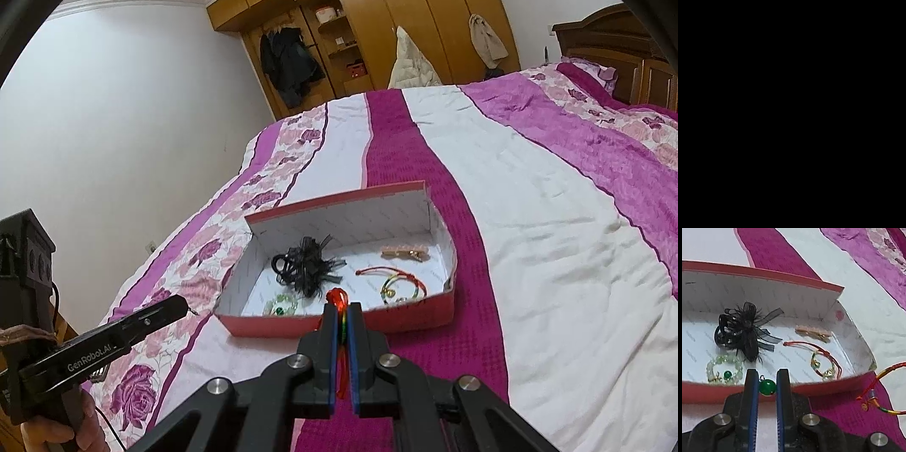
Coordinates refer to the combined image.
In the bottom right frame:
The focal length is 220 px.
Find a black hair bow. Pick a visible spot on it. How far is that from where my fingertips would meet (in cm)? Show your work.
Where the fingertips would meet: pixel (765, 380), depth: about 13.1 cm
Black hair bow: pixel (747, 331), depth: about 28.2 cm
Ahead = object depth - fingertip depth = 28.2 - 13.1 = 15.1 cm
Right of the fingertips: about -2.4 cm
Down from the fingertips: about -2.4 cm
Total distance = sqrt(ahead^2 + right^2 + down^2) = sqrt(15.1^2 + (-2.4)^2 + (-2.4)^2) = 15.5 cm
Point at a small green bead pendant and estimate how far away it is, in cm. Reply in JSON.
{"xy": [767, 387], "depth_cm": 11.9}
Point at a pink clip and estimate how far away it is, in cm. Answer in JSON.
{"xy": [812, 331], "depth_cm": 36.4}
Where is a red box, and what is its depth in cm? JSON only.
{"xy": [711, 398], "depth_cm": 21.7}
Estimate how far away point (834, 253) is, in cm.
76.8
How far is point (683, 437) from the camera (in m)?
0.07
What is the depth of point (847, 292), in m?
0.54
